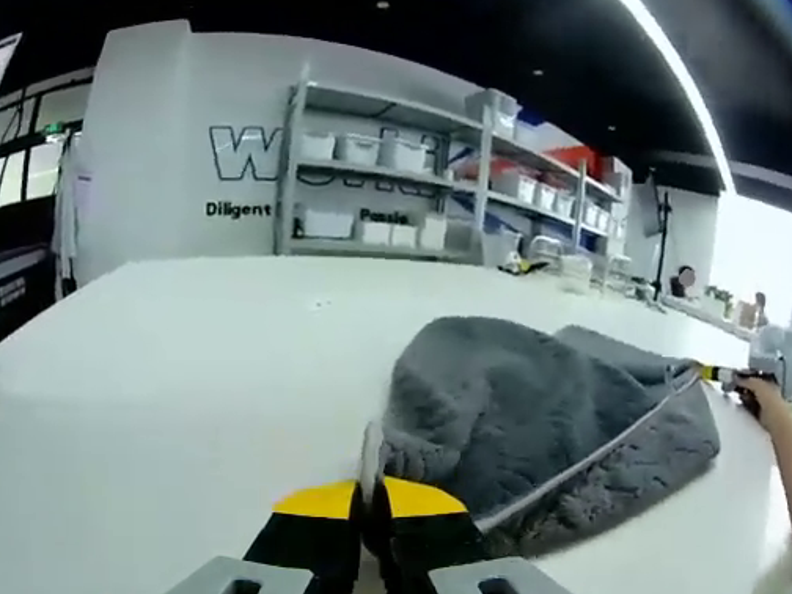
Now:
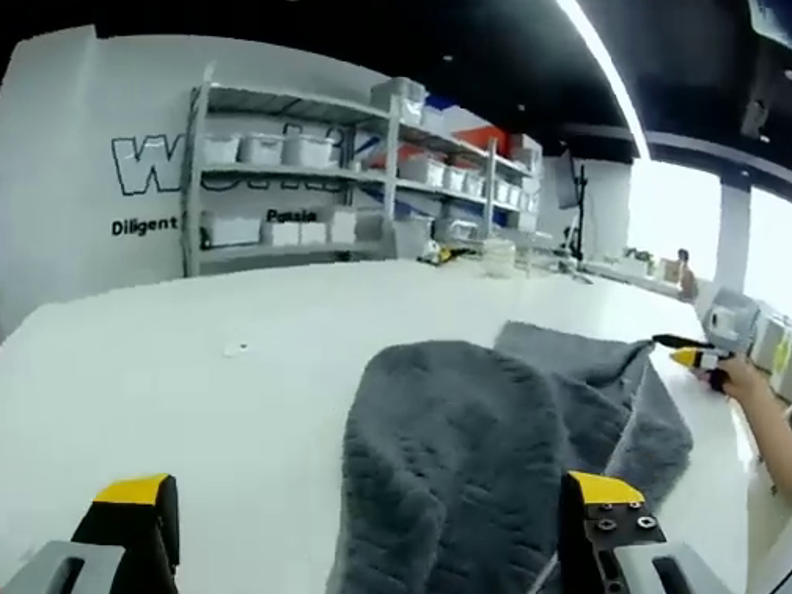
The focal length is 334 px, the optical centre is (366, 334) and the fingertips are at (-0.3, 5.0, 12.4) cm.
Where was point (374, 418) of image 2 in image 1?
[421, 360]
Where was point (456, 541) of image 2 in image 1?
[471, 459]
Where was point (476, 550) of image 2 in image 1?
[484, 471]
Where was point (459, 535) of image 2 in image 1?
[474, 456]
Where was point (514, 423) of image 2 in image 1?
[543, 387]
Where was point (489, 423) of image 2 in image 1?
[520, 382]
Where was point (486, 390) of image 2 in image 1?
[523, 358]
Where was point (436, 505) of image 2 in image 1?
[464, 419]
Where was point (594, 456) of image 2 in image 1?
[614, 430]
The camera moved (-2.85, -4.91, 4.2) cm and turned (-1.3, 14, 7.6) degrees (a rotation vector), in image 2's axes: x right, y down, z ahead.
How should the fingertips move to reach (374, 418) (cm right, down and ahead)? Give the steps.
Match in image 1: (421, 360)
Lens distortion: small
Without the rotation = (421, 360) rotated by (1.3, -14, -7.6) degrees = (341, 350)
Parallax in y = 350 - 418 = -68 px
Pixels from centre = 350 - 334 = 16 px
Depth = (focal length · move down - pixels from centre · move ahead) / parallax = (334 · (-4.91) - 16 · 4.2) / (-68) = (-1639.94 - 67.2) / (-68) = -1707.14 / (-68) = 25.1 cm
Right of the camera ≈ 0.6 cm
Down from the camera ≈ 6.5 cm
From the fingertips = (right, down, depth) - fingertips = (0.6, 6.5, 25.1) - (-0.3, 5.0, 12.4) = (0.9, 1.5, 12.7) cm
Between the fingers? no
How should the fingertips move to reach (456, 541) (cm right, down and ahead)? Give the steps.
Match in image 1: (471, 459)
Lens distortion: too large to triangulate
Depth by eye ≈ 15.8 cm
Right of the camera ≈ 5.1 cm
Down from the camera ≈ 11.7 cm
From the fingertips = (right, down, depth) - fingertips = (5.1, 11.7, 15.8) - (-0.3, 5.0, 12.4) = (5.4, 6.7, 3.4) cm
Between the fingers? no
